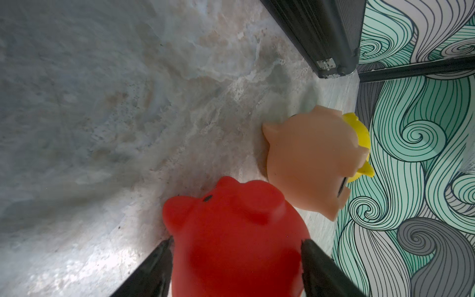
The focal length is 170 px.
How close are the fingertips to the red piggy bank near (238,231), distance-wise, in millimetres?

8 mm

